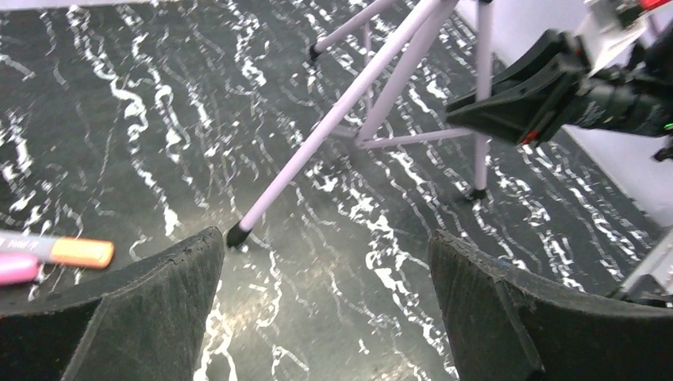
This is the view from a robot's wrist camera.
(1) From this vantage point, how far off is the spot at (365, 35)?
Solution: 61.8 cm
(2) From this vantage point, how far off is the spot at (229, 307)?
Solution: 34.1 cm
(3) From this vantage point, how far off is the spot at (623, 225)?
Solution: 57.8 cm
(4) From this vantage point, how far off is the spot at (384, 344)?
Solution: 36.8 cm
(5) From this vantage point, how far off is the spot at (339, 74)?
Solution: 55.6 cm
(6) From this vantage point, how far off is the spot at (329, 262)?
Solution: 39.5 cm
